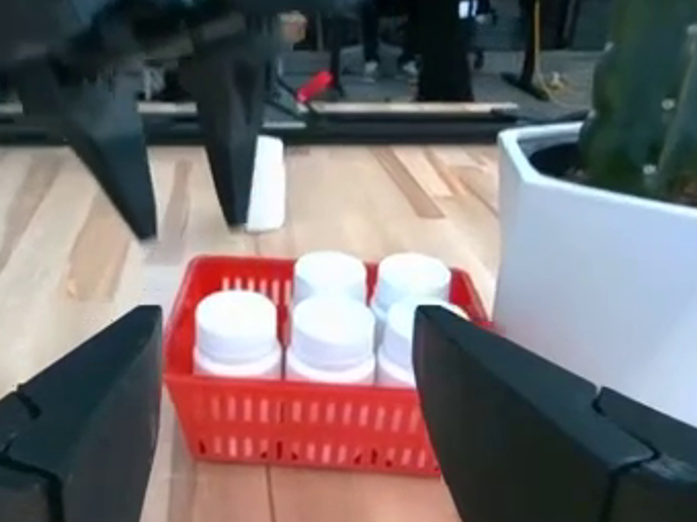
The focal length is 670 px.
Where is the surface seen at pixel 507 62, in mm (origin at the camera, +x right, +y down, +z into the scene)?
(1030, -1323, 4583)

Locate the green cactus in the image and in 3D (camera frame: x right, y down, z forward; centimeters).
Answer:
[695, 50], at (12.4, -7.7, 25.9)

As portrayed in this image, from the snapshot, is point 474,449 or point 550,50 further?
point 550,50

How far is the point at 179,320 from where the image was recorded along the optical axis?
1.007 ft

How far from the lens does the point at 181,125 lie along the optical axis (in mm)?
720

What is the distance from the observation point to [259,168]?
20.49 inches

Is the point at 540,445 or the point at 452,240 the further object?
the point at 452,240

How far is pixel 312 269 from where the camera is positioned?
0.317 m

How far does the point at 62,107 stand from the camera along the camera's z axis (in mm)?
242

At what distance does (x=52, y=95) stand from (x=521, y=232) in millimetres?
198

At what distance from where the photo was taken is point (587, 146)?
309mm

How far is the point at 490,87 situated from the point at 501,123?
3387 millimetres

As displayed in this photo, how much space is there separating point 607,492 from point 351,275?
25.3 cm

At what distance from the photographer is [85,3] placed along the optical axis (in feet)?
0.744

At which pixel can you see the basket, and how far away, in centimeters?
(285,355), 29.6 centimeters

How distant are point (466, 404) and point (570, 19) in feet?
16.204

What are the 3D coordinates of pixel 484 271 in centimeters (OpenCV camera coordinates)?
(9.7, 0.7, 51.1)

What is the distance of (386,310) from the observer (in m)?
0.310

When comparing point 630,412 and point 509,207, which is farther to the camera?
point 509,207
